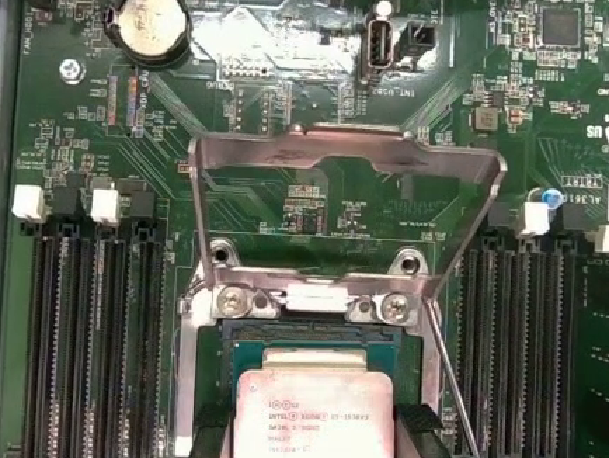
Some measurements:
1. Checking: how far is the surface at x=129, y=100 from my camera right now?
16.2 centimetres
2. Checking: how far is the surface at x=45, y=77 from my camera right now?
16.0 centimetres
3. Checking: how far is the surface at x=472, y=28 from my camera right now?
16.9 centimetres
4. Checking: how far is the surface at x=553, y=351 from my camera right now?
16.5 centimetres
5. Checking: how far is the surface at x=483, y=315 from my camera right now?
16.5 centimetres
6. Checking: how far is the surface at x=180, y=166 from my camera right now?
16.3 centimetres
